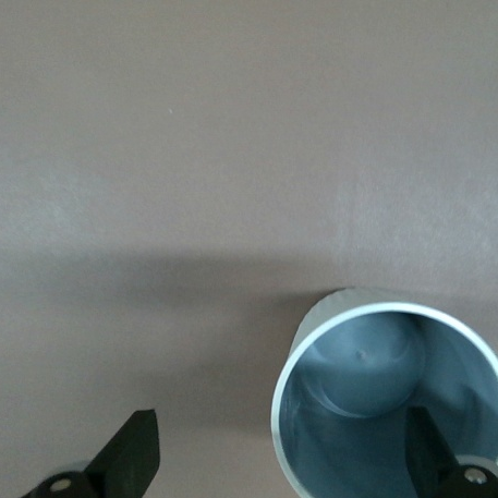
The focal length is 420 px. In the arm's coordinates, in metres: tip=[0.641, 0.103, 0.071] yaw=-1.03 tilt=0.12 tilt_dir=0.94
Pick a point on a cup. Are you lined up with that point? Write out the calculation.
Cup: pixel (395, 360)
Spot straight below the gripper: (282, 416)
Offset right in the image ≈ 0.055 m
Offset up in the image ≈ 0.006 m
Image right, in the arm's axes = (cos(yaw), sin(yaw)) = (cos(-1.03), sin(-1.03)) = (0.515, -0.857)
Image up, in the arm's axes = (-sin(yaw), cos(yaw)) = (0.857, 0.515)
Move = offset right × image right + offset up × image up = 0.055 × (0.515, -0.857) + 0.006 × (0.857, 0.515) = (0.033, -0.044) m
Goal = tip + move = (0.641, 0.103) + (0.033, -0.044) = (0.674, 0.059) m
Distance to move = √(0.033² + (-0.044)²) = 0.055 m
Lined up (within 0.02 m)? 0.055 ≥ 0.02, so no
